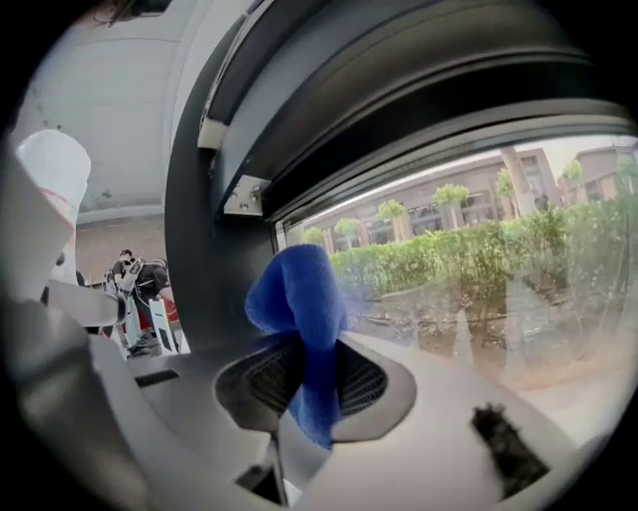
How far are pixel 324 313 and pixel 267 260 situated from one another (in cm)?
10.1

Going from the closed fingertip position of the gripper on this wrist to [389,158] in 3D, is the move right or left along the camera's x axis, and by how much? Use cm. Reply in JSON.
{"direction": "right", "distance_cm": 4.9}

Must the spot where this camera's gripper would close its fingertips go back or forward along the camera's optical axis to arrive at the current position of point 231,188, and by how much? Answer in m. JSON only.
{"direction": "back", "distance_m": 0.025}

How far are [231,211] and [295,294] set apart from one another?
109mm

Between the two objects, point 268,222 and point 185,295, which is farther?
point 268,222

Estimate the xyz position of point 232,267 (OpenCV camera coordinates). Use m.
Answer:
(-0.087, 0.012, 0.136)

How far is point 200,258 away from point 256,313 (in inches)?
2.85

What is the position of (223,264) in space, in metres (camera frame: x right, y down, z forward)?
(-0.094, 0.008, 0.130)

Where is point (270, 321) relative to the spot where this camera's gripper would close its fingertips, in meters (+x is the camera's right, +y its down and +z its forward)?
(-0.032, -0.002, 0.002)

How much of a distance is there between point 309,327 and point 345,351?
0.026m

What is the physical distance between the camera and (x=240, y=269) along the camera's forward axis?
0.142 m

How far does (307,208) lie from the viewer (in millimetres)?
140

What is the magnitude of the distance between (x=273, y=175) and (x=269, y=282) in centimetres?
10.3

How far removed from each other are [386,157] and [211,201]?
0.150m

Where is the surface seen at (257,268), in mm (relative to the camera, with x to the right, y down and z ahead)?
(-68, 14, 155)

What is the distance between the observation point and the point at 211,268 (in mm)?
122

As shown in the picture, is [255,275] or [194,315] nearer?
[194,315]

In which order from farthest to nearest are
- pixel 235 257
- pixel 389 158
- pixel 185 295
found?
pixel 235 257
pixel 185 295
pixel 389 158

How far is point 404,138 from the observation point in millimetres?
64

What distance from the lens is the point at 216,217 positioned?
121 millimetres

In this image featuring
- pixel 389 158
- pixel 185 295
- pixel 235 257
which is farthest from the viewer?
pixel 235 257

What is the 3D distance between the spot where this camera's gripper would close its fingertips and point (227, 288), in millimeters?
90

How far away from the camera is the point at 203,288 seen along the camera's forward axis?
115 millimetres

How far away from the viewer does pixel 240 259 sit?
0.468 ft

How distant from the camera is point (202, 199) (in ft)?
0.384

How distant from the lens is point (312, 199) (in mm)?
127

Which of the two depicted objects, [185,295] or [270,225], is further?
[270,225]
